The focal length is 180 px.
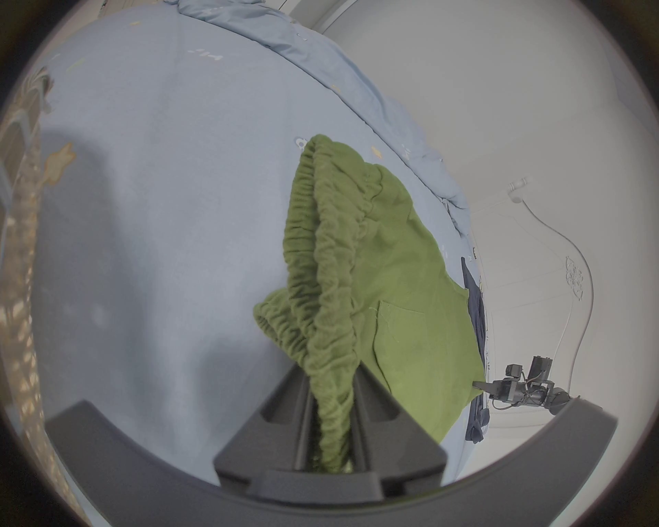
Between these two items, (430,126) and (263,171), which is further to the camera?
(430,126)

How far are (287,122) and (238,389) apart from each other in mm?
248

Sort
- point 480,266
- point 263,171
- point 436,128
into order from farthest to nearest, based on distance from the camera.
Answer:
point 436,128
point 480,266
point 263,171

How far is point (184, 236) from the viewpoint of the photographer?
0.082 meters

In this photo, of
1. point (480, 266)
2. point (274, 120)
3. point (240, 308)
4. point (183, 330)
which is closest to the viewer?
point (183, 330)

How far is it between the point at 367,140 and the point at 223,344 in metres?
0.385

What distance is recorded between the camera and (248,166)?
0.121 meters

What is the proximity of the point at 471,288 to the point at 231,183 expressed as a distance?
2.501ft

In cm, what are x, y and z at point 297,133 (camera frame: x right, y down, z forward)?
(-3.7, -14.7, 17.1)

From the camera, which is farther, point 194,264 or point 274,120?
point 274,120

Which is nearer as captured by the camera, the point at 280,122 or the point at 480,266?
the point at 280,122

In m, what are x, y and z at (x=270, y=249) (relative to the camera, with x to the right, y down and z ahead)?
(-0.040, -0.010, 0.117)

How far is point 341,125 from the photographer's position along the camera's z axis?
252 millimetres

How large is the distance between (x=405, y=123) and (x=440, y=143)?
3.908 feet

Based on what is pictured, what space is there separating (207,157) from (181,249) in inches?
2.81

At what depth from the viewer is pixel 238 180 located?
11.3 cm

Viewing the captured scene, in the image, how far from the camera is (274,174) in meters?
0.136

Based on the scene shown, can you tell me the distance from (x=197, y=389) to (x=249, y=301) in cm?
5.8

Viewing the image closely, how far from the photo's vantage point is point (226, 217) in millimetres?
102

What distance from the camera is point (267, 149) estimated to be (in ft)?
0.451

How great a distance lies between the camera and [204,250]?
89 mm

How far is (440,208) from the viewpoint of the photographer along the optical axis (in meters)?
0.571

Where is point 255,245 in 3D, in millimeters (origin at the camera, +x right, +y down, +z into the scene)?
(-49, -12, 111)
